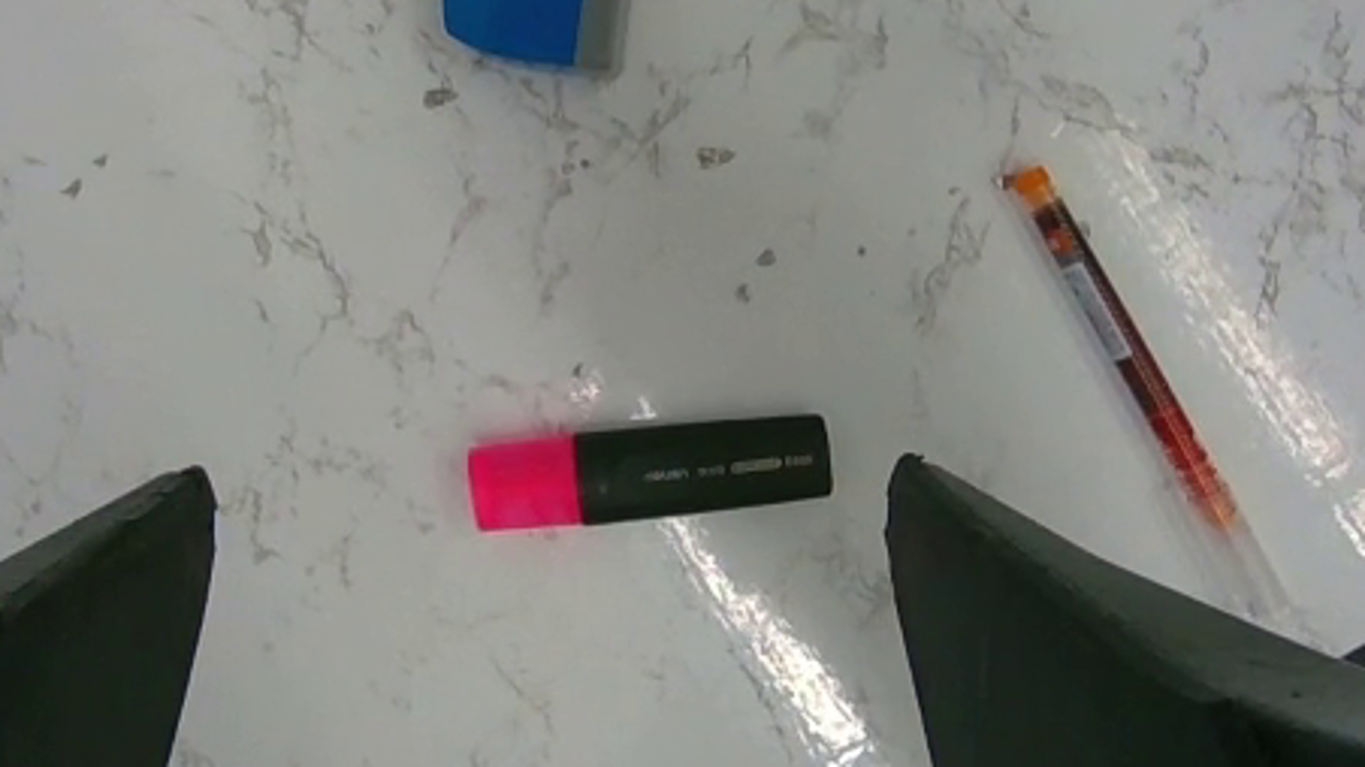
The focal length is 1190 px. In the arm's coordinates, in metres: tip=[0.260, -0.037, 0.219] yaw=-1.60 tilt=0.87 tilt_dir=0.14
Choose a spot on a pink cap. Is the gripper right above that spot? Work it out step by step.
Pink cap: pixel (523, 484)
Spot straight below the gripper: (692, 385)
Offset right in the image ≈ -0.048 m
Offset up in the image ≈ -0.028 m
Image right, in the arm's axes = (cos(yaw), sin(yaw)) = (cos(-1.60), sin(-1.60)) = (-0.029, -1.000)
Image up, in the arm's axes = (-sin(yaw), cos(yaw)) = (1.000, -0.029)
Move = offset right × image right + offset up × image up = -0.048 × (-0.029, -1.000) + (-0.028) × (1.000, -0.029) = (-0.027, 0.049) m
Goal = tip + move = (0.260, -0.037) + (-0.027, 0.049) = (0.233, 0.012) m
Distance to move = √((-0.027)² + 0.049²) = 0.056 m
Lined up (within 0.02 m)? 0.056 ≥ 0.02, so no
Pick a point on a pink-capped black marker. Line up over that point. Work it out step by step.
Pink-capped black marker: pixel (632, 472)
Spot straight below the gripper: (692, 385)
Offset right in the image ≈ -0.016 m
Offset up in the image ≈ -0.024 m
Image right, in the arm's axes = (cos(yaw), sin(yaw)) = (cos(-1.60), sin(-1.60)) = (-0.029, -1.000)
Image up, in the arm's axes = (-sin(yaw), cos(yaw)) = (1.000, -0.029)
Move = offset right × image right + offset up × image up = -0.016 × (-0.029, -1.000) + (-0.024) × (1.000, -0.029) = (-0.024, 0.017) m
Goal = tip + move = (0.260, -0.037) + (-0.024, 0.017) = (0.236, -0.020) m
Distance to move = √((-0.024)² + 0.017²) = 0.029 m
Lined up before moving (within 0.02 m)? 0.029 ≥ 0.02, so no
